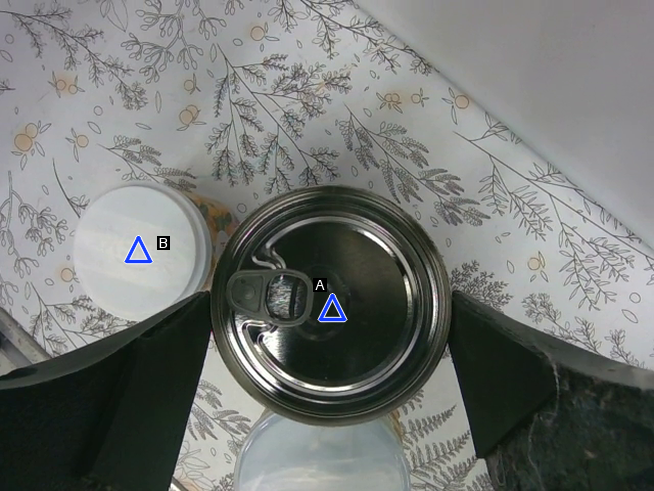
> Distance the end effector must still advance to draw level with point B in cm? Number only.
3.6
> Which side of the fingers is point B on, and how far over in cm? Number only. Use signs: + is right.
-8.8
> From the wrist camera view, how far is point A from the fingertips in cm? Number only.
0.7
